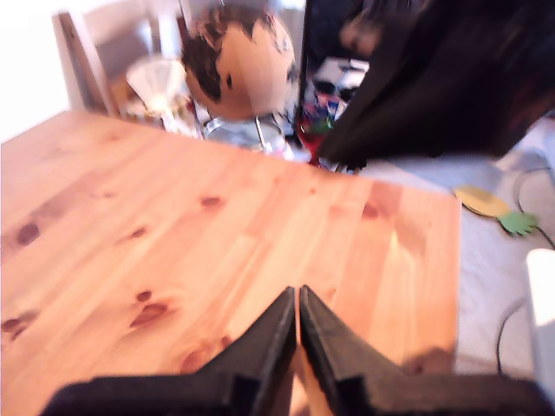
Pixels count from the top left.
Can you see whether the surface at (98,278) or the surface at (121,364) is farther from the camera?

surface at (98,278)

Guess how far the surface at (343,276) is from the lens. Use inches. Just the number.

18.6

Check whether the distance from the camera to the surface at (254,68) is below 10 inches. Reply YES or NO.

NO

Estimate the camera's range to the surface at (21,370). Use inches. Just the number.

14.3

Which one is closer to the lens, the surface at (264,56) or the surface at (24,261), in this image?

surface at (24,261)

